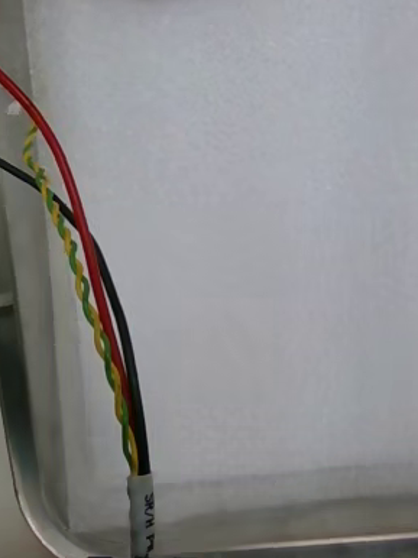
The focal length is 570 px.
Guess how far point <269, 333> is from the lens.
Approximately 21.5 cm.
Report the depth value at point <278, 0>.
Approximately 20.4 cm.
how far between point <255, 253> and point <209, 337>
Approximately 3.5 cm.
